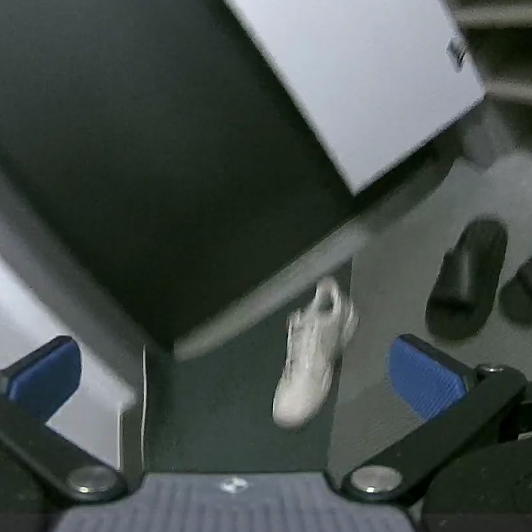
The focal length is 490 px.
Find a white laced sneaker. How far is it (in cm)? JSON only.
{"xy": [320, 331], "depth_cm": 86.5}
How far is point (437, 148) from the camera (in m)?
1.182
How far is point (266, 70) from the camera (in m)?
1.080
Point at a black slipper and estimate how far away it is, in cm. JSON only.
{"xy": [461, 301], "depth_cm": 75.6}
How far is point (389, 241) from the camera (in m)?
1.071
